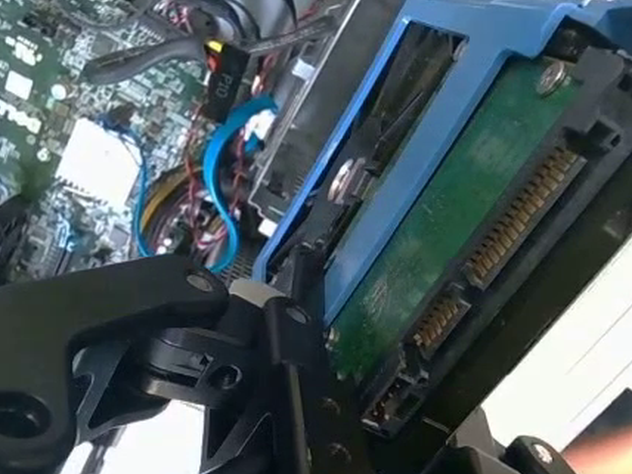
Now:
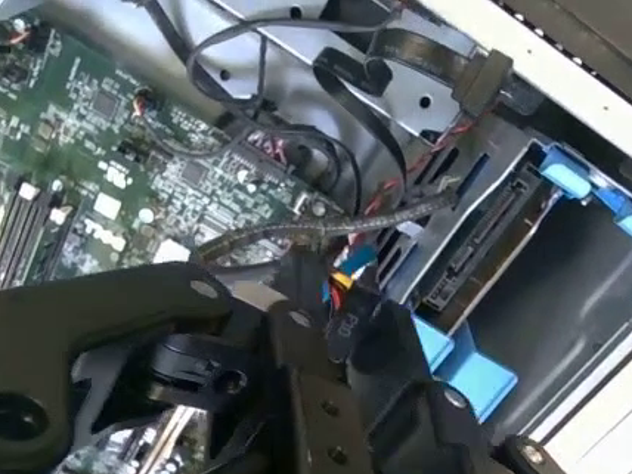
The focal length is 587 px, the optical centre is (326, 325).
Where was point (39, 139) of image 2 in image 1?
out of view
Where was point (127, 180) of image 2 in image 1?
[37, 57]
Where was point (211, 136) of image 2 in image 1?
[117, 7]
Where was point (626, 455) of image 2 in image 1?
hidden
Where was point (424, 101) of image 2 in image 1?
out of view
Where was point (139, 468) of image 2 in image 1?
hidden
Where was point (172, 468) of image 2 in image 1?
hidden
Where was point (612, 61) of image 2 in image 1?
out of view
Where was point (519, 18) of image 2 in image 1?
out of view
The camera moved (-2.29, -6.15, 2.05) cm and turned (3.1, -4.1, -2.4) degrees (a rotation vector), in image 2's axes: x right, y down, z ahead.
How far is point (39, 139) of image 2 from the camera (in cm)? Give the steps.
In image 1: out of view, so can't triangulate
Depth by eye ~ 33.5 cm
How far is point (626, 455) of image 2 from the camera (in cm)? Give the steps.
In image 1: hidden, so can't triangulate
Depth by eye ~ 42.6 cm
